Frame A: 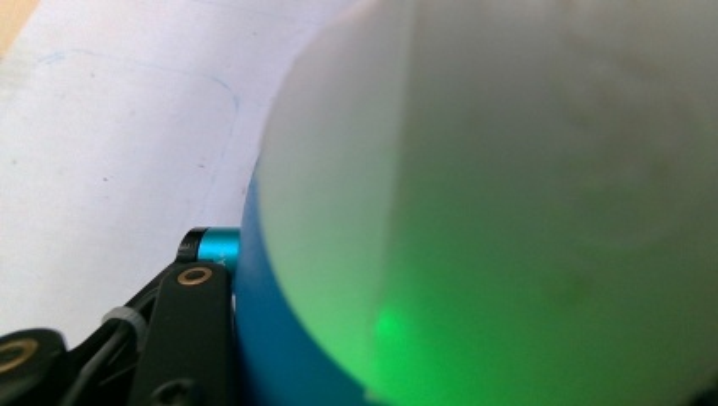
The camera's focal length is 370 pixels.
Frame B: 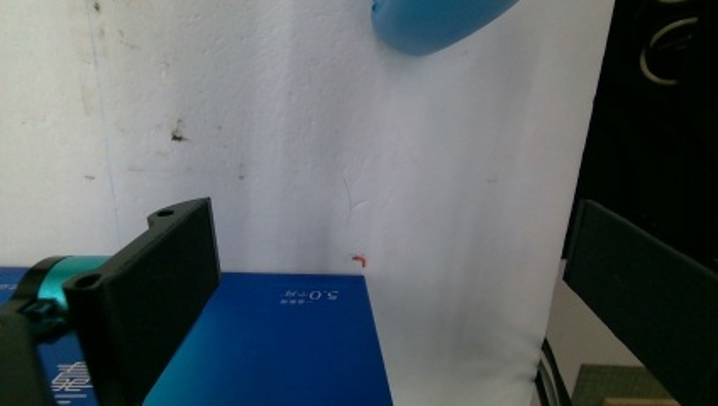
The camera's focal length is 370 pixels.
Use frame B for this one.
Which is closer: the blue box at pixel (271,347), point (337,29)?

blue box at pixel (271,347)

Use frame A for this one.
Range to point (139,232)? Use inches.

10.4

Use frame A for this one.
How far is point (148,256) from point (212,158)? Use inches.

3.3

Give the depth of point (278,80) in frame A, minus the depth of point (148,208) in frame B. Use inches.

3.0

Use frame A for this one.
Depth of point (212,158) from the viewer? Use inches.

11.0

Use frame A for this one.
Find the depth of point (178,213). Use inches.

10.5

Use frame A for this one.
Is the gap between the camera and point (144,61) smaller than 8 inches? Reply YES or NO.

NO

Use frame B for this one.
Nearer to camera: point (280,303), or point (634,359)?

point (280,303)

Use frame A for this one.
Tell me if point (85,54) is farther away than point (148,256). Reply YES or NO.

YES

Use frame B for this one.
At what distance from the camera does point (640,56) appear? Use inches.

12.3

